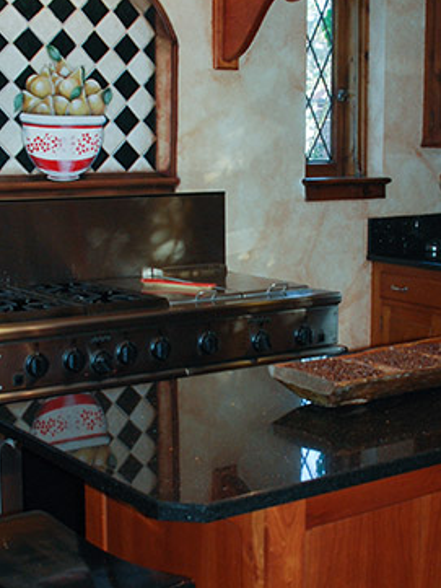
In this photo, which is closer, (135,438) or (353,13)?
(135,438)

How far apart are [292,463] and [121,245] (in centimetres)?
216

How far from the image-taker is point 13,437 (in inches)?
83.5

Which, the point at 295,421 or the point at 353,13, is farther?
the point at 353,13

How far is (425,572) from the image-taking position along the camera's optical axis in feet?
6.98

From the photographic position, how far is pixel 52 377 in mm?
3097

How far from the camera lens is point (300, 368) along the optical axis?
2.28 metres

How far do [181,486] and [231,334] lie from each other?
5.78 ft

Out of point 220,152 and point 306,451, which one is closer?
point 306,451

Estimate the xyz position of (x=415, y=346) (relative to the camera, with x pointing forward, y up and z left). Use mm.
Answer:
(2591, -123, -459)

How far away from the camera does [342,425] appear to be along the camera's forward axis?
2116 millimetres

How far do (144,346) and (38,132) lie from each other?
0.85 metres

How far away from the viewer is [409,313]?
463 centimetres

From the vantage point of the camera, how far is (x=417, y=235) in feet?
16.0

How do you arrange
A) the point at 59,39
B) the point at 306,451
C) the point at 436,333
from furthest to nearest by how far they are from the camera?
the point at 436,333
the point at 59,39
the point at 306,451

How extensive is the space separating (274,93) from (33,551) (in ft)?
8.91

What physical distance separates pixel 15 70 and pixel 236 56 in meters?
0.88

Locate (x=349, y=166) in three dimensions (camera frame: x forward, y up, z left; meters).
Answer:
(4.76, 0.55, -0.55)

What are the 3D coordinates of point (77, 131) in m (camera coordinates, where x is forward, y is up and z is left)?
(3.68, 0.54, 0.47)

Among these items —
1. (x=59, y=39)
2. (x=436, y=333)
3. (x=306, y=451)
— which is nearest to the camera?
(x=306, y=451)

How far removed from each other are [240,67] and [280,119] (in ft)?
0.93

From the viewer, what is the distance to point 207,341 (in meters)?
3.44

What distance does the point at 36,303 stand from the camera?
326 cm
